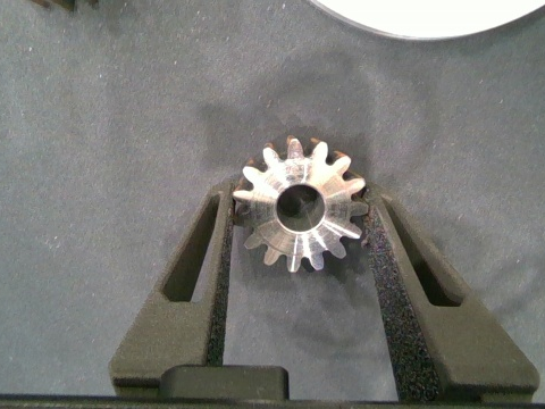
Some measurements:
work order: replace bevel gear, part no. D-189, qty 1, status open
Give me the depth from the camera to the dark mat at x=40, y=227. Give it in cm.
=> 13.9
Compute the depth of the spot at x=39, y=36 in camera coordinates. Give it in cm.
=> 12.4
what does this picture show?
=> it's a close-up looking down at a silver toothed gear between the dark fingers of a gripper, over a grey surface.
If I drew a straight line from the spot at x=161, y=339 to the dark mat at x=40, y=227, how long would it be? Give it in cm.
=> 9.9
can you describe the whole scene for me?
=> a shiny metal bevel gear with a round hole in its middle sits between two dark gripper fingers. the surface underneath is a plain dark grey. part of a round white object shows at the top right, and a bit of something brownish pokes in at the top left.
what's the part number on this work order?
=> D-189
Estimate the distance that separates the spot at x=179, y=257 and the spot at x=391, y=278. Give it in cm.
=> 5.4
